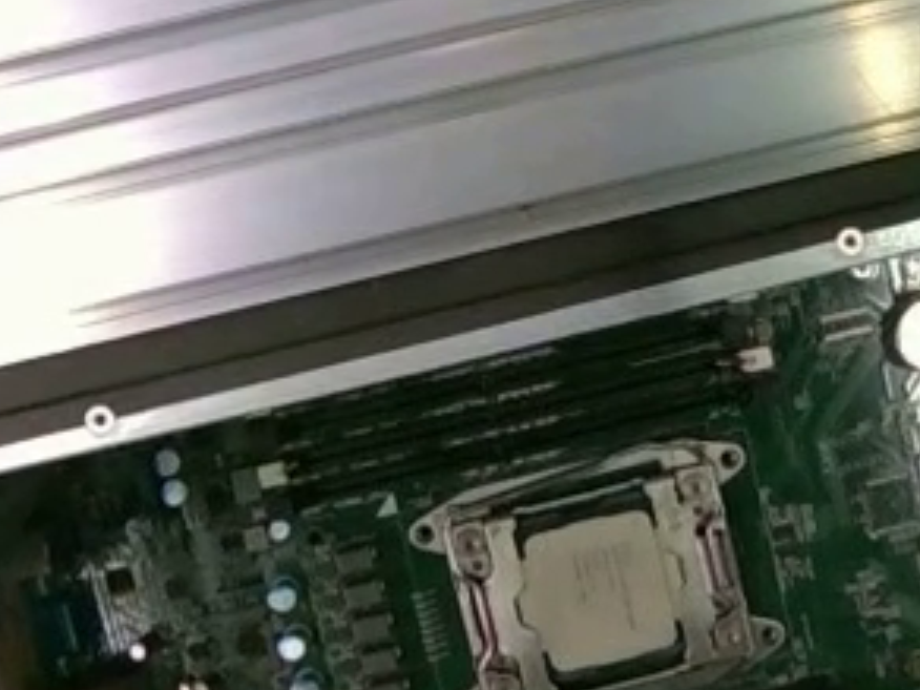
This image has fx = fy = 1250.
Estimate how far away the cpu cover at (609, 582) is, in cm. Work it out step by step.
Actual span ≈ 8.4 cm
Edges: (464, 618), (737, 552)
Span in pixels = √((737 - 464)² + (618 - 552)²) = 281 px
Depth = focal length · actual span / span in pixels = 1250 · 8.4 / 281 = 37.4 cm
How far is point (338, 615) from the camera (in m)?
0.371
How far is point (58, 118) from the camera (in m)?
0.381
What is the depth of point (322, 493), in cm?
36.8
